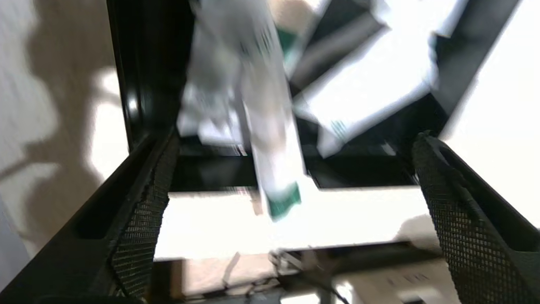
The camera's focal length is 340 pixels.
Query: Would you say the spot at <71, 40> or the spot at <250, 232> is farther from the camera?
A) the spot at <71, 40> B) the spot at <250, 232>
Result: B)
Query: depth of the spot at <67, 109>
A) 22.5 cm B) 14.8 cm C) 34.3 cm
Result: A)
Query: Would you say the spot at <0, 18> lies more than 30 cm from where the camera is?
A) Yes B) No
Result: B)
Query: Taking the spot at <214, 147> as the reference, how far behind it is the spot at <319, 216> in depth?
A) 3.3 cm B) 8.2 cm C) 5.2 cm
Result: B)
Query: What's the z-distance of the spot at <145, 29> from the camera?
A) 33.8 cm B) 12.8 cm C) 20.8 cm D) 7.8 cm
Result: C)
